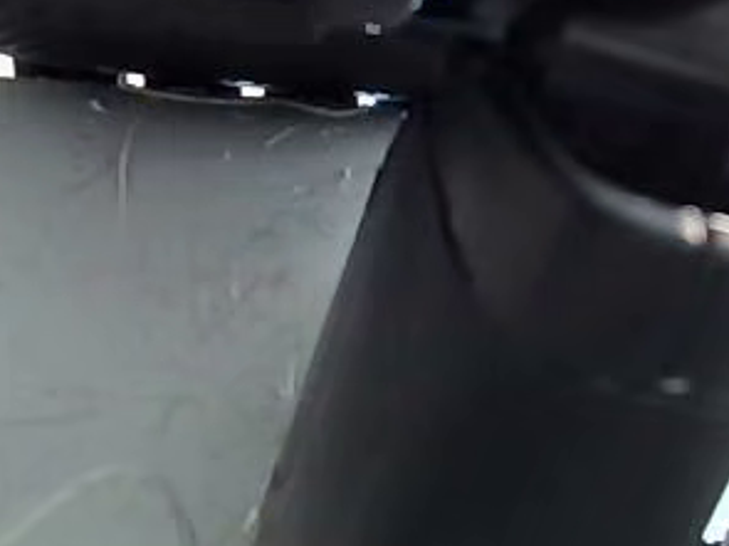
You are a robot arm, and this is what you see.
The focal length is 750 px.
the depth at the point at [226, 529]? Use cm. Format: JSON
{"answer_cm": 7.7}
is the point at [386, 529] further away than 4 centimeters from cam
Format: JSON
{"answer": true}
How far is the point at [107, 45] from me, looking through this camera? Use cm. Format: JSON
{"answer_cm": 7.0}
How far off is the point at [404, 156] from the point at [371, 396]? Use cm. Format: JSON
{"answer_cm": 1.9}
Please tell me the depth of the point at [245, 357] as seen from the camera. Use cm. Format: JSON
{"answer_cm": 7.6}
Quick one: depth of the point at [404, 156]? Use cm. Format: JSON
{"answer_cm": 5.9}
